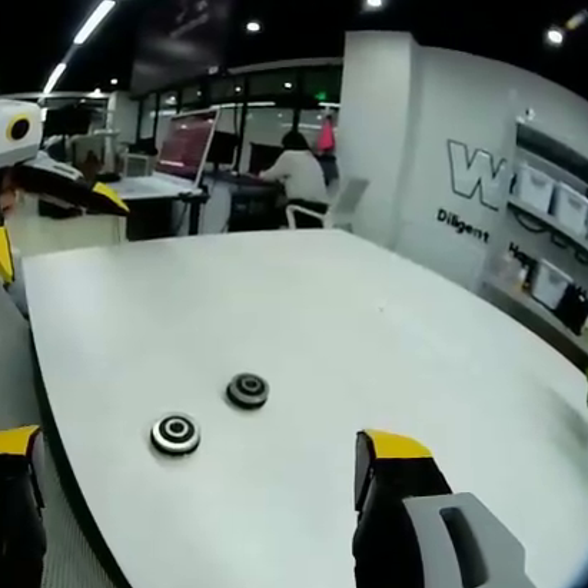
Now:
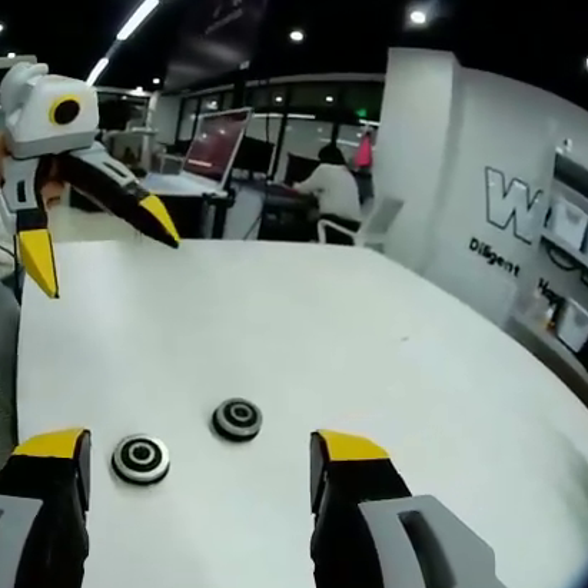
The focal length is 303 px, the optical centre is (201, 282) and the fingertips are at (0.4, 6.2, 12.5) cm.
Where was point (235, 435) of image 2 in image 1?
[247, 404]
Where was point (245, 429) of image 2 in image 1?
[255, 398]
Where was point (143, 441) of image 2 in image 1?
[177, 417]
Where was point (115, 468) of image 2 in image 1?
[154, 442]
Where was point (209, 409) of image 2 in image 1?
[223, 384]
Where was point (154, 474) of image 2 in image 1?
[188, 444]
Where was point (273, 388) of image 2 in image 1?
[273, 359]
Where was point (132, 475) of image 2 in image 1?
[170, 447]
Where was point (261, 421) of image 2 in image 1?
[268, 390]
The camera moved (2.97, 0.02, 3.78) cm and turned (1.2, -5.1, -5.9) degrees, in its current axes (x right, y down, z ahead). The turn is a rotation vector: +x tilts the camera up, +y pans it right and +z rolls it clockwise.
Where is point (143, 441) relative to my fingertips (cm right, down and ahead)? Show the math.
In image 1: (177, 417)
Lens distortion: noticeable, but triangulation still works here
Without the rotation = (177, 417) rotated by (-1.2, 5.1, 5.9) degrees = (190, 422)
Parallax in x = 190 − 143 = 47 px
Pixels from centre = 190 − 201 = -11 px
Depth = (focal length × move right − pixels from centre × move ahead) / parallax = (303 × 2.97 − (-11) × 3.78) / 47 = (899.91 − (-41.58)) / 47 = 941.49 / 47 = 20.0 cm
Right of the camera ≈ -4.3 cm
Down from the camera ≈ 11.8 cm
From the fingertips = (right, down, depth) − fingertips = (-4.3, 11.8, 20.0) − (0.4, 6.2, 12.5) = (-4.7, 5.6, 7.5) cm
Would closing now pinch that exact spot? no
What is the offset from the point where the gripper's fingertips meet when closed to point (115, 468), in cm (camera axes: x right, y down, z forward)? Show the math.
In image 1: (154, 442)
Lens distortion: too large to triangulate
Depth by eye ≈ 18.5 cm
Right of the camera ≈ -6.3 cm
Down from the camera ≈ 13.6 cm
From the fingertips = (right, down, depth) − fingertips = (-6.3, 13.6, 18.5) − (0.4, 6.2, 12.5) = (-6.7, 7.4, 6.0) cm
Would closing now pinch that exact spot? no
